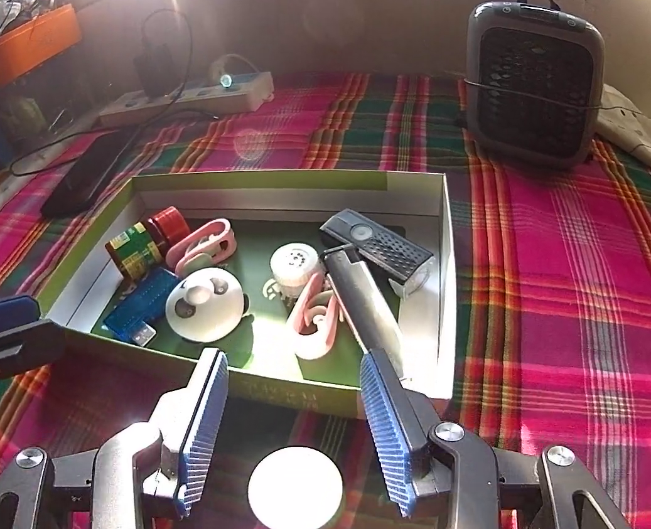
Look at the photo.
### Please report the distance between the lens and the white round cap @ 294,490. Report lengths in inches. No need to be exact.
5 in

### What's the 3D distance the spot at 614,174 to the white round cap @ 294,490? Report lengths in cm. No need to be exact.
36 cm

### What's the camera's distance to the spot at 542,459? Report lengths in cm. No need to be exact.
7 cm

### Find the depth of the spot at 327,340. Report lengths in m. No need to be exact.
0.18 m

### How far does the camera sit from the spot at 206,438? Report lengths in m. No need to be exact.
0.09 m

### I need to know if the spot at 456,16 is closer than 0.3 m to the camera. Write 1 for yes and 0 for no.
0

